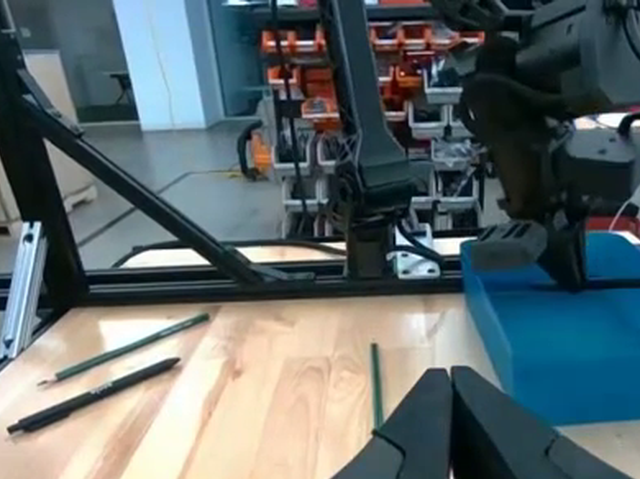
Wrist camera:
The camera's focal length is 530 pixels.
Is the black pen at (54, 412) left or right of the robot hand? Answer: left
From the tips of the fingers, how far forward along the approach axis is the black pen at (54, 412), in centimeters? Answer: 27.6
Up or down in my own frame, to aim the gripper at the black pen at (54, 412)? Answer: down
